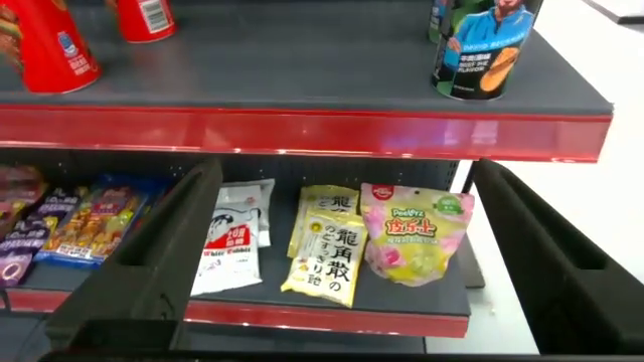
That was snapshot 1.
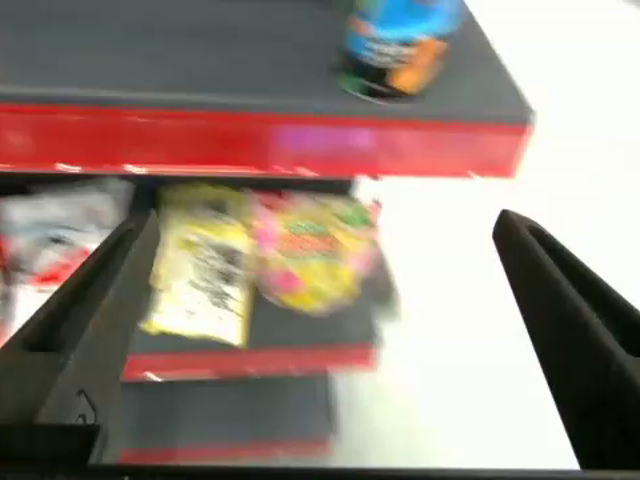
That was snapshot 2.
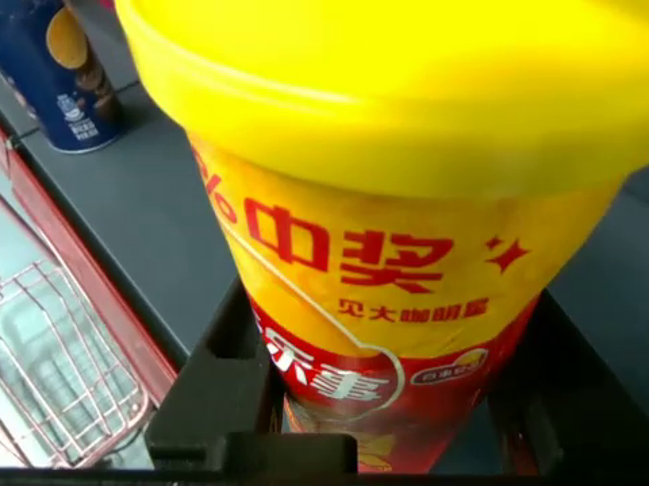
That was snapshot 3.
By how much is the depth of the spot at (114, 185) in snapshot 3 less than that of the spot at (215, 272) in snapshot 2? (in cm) 31.5 centimetres
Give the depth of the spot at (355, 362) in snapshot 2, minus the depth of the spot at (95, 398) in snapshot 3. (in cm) -48.9 centimetres
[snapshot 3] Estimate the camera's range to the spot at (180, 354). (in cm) 25.6 centimetres
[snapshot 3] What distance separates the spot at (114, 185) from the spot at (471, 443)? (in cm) 29.9 centimetres
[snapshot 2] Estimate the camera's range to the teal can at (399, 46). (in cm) 26.4 centimetres
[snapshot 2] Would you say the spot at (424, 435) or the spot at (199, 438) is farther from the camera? The spot at (424, 435)
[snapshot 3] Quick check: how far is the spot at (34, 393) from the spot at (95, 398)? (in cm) 16.9 centimetres
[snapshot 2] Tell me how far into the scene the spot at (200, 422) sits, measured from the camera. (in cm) 93.9 centimetres
